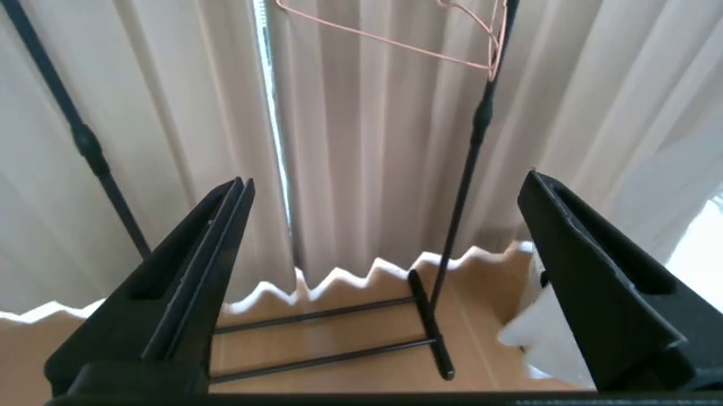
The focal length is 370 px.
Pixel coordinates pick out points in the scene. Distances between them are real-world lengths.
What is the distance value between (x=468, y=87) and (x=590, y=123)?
0.43 m

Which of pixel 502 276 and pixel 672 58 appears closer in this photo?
pixel 672 58

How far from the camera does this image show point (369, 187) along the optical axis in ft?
3.67

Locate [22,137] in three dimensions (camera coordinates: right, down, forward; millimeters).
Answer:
(-742, -143, 809)

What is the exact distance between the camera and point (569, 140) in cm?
115.4

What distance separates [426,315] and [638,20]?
103.1cm

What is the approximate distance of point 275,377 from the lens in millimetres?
1152

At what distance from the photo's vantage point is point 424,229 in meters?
1.33

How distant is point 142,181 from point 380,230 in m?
0.75

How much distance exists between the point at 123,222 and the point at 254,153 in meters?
0.34

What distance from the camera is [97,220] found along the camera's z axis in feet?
3.32

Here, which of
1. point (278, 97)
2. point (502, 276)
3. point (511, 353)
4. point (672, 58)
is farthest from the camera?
point (502, 276)

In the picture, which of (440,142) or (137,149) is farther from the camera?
(440,142)

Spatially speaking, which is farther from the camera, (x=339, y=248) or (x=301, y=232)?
(x=339, y=248)

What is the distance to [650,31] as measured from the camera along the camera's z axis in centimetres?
94.2

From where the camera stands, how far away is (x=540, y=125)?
1094 millimetres

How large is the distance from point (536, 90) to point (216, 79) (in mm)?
836

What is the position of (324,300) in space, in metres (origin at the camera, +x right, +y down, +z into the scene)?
(-0.127, 0.362, 1.362)

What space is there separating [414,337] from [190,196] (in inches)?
33.14

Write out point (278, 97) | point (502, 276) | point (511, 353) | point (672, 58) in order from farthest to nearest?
point (502, 276), point (511, 353), point (672, 58), point (278, 97)

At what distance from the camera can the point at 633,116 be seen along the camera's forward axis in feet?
3.73

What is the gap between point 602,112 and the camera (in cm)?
110.2

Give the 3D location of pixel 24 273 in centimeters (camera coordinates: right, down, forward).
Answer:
(-101.7, 21.8, 111.6)
